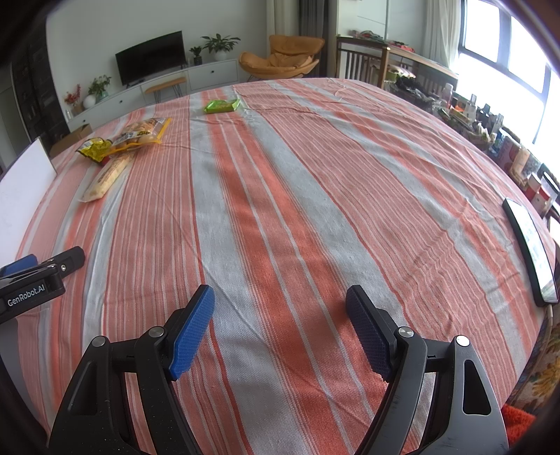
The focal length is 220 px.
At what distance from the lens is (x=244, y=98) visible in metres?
0.361

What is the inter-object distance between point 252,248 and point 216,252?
0.081 ft

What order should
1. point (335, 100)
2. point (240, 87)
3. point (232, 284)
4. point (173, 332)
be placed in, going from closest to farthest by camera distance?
point (173, 332) → point (232, 284) → point (335, 100) → point (240, 87)

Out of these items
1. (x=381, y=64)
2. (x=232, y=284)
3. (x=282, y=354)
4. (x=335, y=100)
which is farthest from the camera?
(x=381, y=64)

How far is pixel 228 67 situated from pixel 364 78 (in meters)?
1.553

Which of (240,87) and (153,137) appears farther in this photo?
(240,87)

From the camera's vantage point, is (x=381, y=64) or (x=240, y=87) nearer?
(x=240, y=87)

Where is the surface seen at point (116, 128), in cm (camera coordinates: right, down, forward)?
(-36.6, -23.6, 34.9)

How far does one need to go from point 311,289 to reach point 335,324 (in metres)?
0.026

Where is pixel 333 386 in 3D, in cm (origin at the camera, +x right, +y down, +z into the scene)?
(2.9, 7.9, 8.7)

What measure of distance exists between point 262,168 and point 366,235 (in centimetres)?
11.5

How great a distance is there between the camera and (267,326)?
0.362 ft

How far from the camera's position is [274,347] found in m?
0.103

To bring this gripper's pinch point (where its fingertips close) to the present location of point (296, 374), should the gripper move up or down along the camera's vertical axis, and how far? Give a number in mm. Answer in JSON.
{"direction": "down", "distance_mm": 36}

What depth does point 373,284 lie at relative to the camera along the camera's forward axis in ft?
0.404

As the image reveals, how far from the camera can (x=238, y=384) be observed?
3.51 inches

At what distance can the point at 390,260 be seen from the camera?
0.437 ft

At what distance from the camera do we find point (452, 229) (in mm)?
148

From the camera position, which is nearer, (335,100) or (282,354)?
(282,354)

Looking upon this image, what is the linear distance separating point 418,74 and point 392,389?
350.9cm

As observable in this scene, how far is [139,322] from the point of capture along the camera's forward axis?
10.8 centimetres

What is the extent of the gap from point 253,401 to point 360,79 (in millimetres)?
2351

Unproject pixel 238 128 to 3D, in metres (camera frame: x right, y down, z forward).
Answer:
(-0.051, -0.139, 0.266)

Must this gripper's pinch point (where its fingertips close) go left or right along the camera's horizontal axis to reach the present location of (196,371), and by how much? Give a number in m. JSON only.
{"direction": "left", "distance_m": 0.044}

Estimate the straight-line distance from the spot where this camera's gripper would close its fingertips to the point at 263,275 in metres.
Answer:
0.013

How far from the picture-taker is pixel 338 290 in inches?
4.81

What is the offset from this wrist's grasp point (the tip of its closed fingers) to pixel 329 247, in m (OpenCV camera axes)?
(0.034, -0.026, 0.013)
